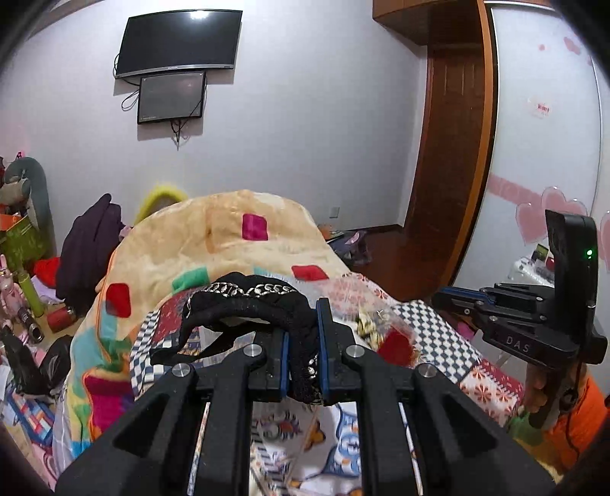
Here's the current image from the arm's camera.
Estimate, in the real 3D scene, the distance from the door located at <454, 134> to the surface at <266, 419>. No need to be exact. 220 centimetres
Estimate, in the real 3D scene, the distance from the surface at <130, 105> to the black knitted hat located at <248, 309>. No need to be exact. 152 centimetres
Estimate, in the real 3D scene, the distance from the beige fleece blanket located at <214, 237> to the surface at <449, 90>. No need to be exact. 220 centimetres
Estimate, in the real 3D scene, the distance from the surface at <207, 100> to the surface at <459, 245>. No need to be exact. 170 centimetres
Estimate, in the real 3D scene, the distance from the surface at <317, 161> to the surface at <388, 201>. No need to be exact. 92 centimetres
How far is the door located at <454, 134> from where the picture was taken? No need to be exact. 154 centimetres
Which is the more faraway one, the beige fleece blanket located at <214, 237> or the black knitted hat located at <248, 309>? the beige fleece blanket
